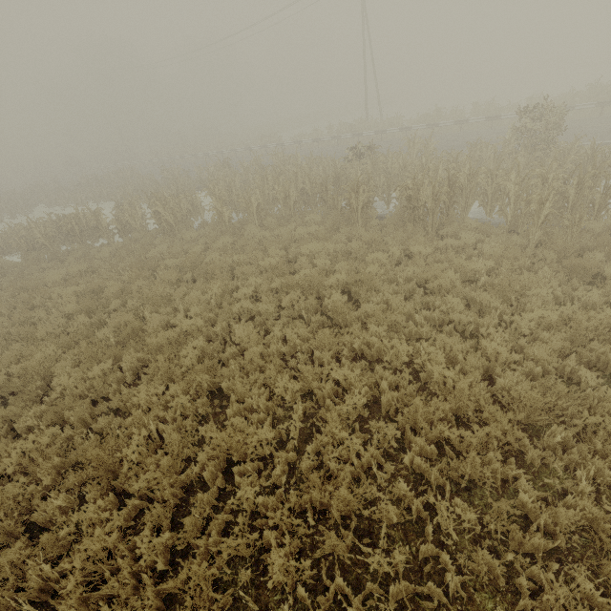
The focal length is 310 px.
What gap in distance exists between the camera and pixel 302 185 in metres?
13.5

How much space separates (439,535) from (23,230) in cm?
2222

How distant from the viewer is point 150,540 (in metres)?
4.12

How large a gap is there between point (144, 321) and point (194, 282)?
2.50 meters

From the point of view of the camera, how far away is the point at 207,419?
18.5 ft

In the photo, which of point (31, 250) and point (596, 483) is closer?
point (596, 483)

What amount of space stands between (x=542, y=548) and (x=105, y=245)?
17009 mm

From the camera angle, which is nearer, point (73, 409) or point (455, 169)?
point (73, 409)

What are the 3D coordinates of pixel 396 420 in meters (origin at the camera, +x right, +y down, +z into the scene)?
(1.37, 1.72, 4.58)

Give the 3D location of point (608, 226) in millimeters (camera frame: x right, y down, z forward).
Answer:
(8038, -2089, 8102)

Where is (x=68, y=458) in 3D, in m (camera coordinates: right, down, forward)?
(-4.10, 2.65, 5.29)

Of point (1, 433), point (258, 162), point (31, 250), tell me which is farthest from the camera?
point (258, 162)

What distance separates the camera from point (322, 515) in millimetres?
4051

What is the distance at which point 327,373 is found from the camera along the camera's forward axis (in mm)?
6055

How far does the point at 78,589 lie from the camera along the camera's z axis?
3619 millimetres

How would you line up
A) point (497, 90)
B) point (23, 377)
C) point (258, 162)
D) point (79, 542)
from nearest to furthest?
point (79, 542)
point (23, 377)
point (258, 162)
point (497, 90)

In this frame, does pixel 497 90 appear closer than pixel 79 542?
No

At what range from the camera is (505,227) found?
9.28 m

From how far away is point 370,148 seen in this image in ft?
51.5
